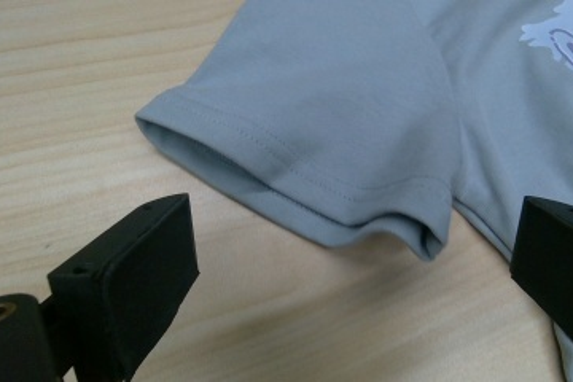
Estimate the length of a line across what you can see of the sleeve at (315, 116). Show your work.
Real size ≈ 13.0 cm
Endpoints: (161, 95), (459, 136)
Size in pixels = √((459 - 161)² + (136 - 95)²) = 301 px
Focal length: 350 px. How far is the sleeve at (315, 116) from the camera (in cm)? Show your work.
Distance from the camera = focal length · real size / size in pixels = 350 · 13.0 / 301 = 15.1 cm
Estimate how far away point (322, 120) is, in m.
0.156
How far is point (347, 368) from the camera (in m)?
0.120
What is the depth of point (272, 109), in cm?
15.5
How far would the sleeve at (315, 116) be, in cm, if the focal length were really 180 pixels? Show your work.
Distance from the camera = focal length · real size / size in pixels = 180 · 13.0 / 301 = 7.8 cm
